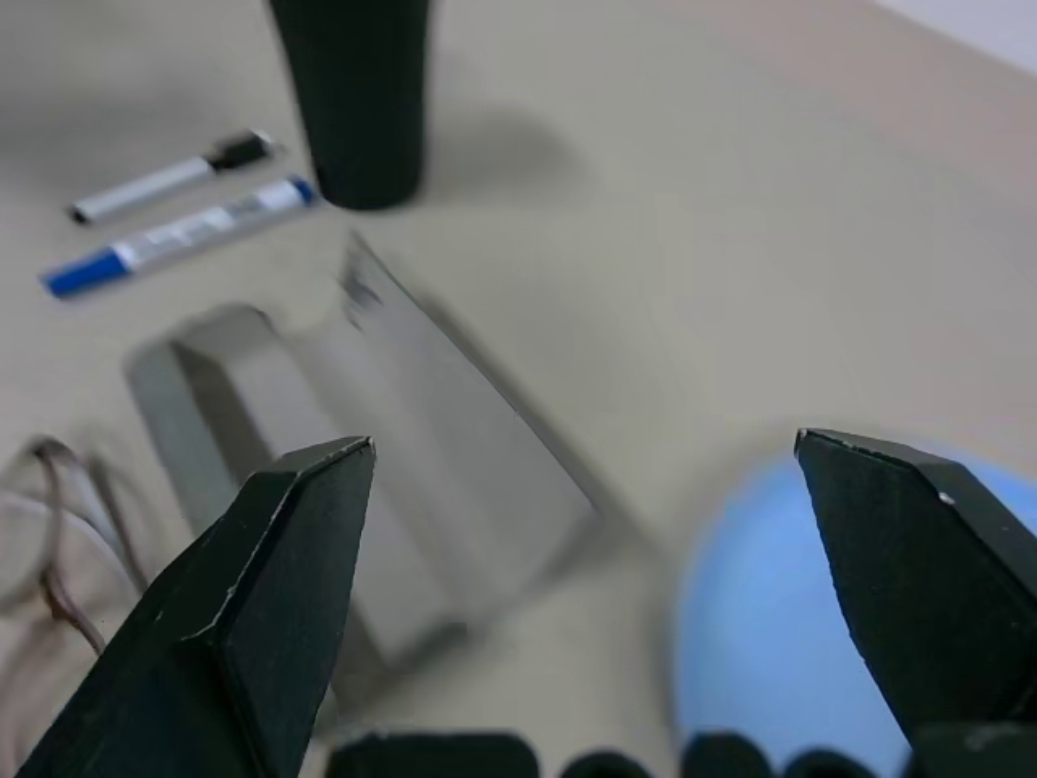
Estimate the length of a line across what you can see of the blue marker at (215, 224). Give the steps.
True size ≈ 12.4 cm
Edges: (49, 288), (312, 188)
Apparent size = √((312 - 49)² + (288 - 188)²) = 281 px
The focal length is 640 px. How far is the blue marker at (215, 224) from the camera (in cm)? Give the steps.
Depth = focal length · true size / apparent size = 640 · 12.4 / 281 = 28.2 cm
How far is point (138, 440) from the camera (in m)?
0.23
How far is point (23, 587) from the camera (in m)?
0.19
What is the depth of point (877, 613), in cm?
8.2
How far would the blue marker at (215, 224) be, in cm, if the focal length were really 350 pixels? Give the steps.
Depth = focal length · true size / apparent size = 350 · 12.4 / 281 = 15.4 cm
